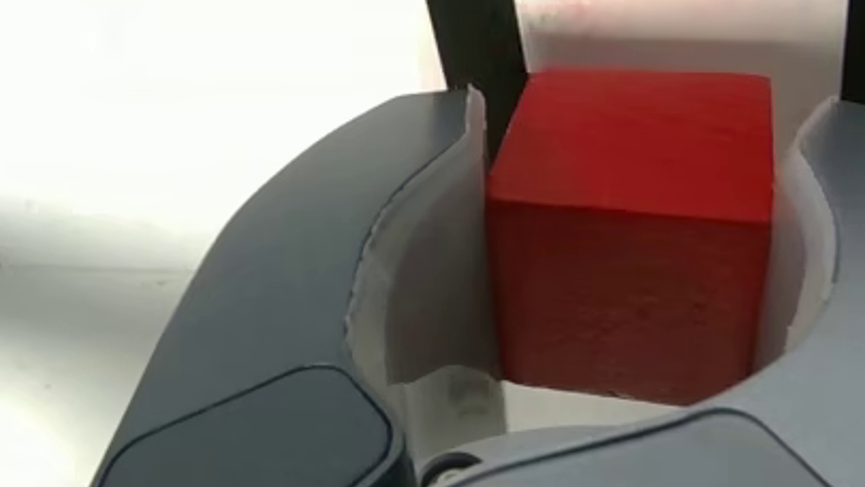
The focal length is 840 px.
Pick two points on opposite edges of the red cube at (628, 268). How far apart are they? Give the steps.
Real span ~ 5.3 cm
Edge pixels: (625, 399), (634, 72)
Apparent span = sqrt((634 - 625)**2 + (399 - 72)**2) = 327 px
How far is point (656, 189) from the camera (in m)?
0.12
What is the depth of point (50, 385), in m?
0.30
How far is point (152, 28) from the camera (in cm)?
18.9
